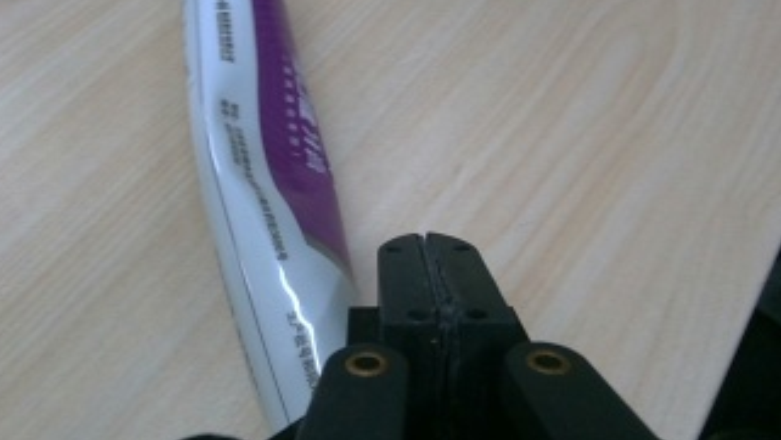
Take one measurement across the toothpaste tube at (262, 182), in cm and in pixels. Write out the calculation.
Real size: about 2.8 cm
Edge pixels: (206, 196), (327, 167)
Size in pixels = sqrt((327 - 206)^2 + (196 - 167)^2) = 124 px
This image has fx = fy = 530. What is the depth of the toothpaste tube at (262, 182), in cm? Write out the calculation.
Distance from the camera = focal length * real size / size in pixels = 530 * 2.8 / 124 = 12.0 cm
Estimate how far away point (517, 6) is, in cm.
17.6
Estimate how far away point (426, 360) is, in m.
0.077
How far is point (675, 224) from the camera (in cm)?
14.0
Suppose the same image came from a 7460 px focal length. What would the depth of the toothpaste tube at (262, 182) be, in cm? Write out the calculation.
Distance from the camera = focal length * real size / size in pixels = 7460 * 2.8 / 124 = 168.5 cm
